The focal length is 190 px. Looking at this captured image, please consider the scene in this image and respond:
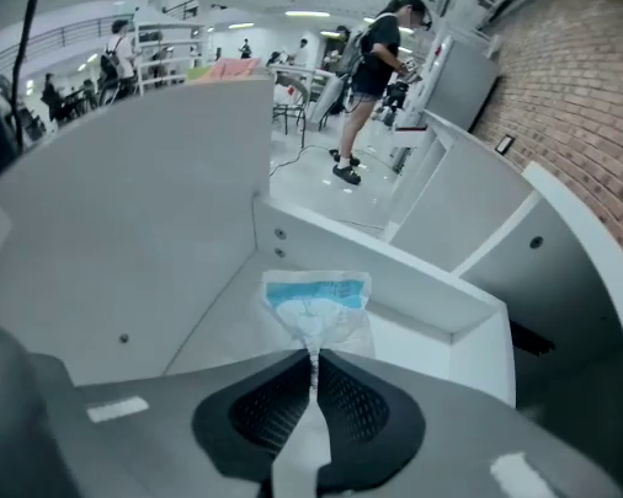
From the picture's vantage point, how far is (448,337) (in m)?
0.194

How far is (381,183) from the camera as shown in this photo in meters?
1.711

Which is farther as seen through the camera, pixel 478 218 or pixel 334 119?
pixel 334 119

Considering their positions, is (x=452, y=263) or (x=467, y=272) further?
(x=452, y=263)

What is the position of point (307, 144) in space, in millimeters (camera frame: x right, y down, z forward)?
(-52, -1175, 1950)

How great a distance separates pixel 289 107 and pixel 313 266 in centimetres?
189.5

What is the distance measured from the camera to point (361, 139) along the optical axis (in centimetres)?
248.8

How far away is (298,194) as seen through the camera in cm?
134.4

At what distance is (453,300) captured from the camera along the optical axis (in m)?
0.163

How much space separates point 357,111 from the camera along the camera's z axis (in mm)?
1220

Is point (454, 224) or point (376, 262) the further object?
point (454, 224)

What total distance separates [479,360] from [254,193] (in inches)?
12.03

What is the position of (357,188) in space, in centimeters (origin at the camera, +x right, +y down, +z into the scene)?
(39.7, -52.6, 155.4)

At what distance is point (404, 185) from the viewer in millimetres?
1367

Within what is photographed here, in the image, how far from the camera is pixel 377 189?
160.8 cm

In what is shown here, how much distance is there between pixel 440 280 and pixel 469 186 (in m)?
0.661

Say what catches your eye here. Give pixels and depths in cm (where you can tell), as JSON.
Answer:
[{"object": "person", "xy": [373, 71]}, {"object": "drawer", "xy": [411, 285], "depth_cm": 17.5}]

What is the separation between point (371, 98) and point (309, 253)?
151.0 centimetres
